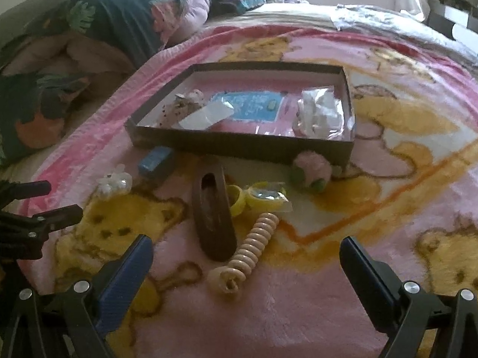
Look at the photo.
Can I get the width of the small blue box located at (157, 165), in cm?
~4.6 centimetres.
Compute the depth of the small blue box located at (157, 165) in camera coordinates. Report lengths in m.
~0.245 metres.
